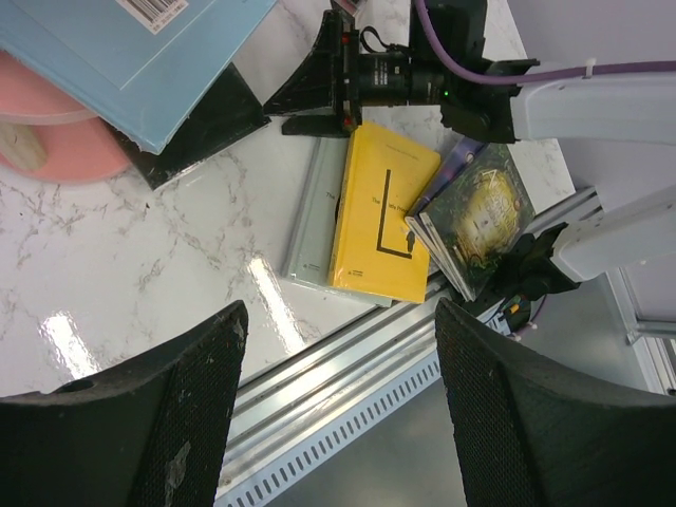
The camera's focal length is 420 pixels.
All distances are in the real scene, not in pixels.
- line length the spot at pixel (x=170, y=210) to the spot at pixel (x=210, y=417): 399 millimeters
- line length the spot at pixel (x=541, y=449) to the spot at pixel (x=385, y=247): 466 millimeters
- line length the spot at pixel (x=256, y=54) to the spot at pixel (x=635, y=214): 471 millimeters
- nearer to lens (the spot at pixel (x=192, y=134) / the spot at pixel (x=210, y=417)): the spot at pixel (x=210, y=417)
